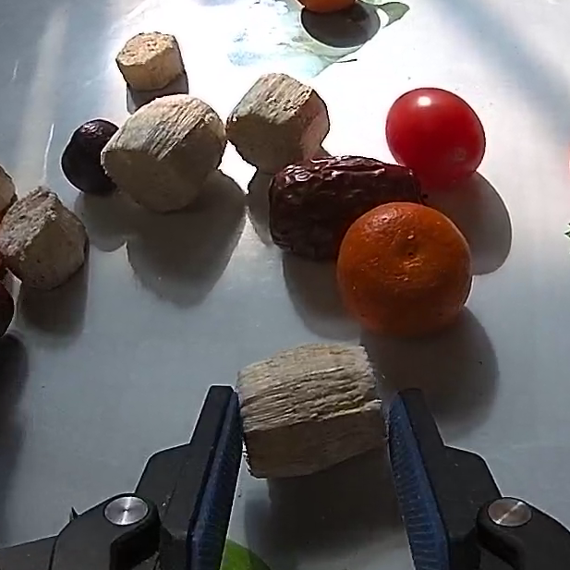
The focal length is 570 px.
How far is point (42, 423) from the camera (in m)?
0.144
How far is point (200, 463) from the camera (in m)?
0.091
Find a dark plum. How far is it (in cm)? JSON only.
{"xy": [90, 167], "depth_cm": 18.1}
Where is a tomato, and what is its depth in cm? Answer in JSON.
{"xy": [434, 135], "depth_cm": 15.5}
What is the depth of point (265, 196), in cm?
18.3
